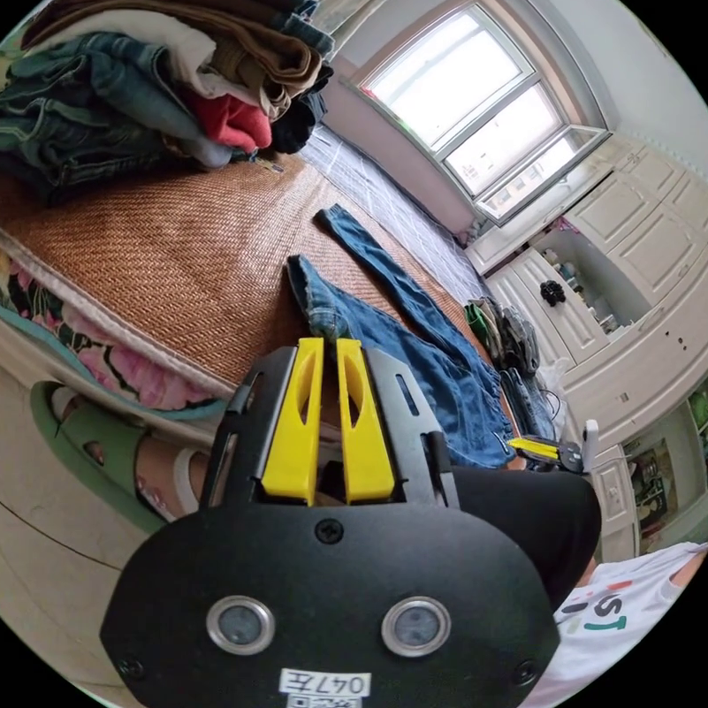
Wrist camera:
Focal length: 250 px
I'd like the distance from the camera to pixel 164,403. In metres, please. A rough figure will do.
Approximately 0.34 metres.
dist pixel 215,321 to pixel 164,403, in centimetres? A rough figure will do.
Just about 17 centimetres.
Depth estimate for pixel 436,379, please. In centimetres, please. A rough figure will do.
Approximately 84 centimetres.
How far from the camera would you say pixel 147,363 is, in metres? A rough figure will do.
It's roughly 0.31 metres from the lens.
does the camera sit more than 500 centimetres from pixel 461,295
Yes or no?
No
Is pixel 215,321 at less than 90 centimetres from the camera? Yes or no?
Yes
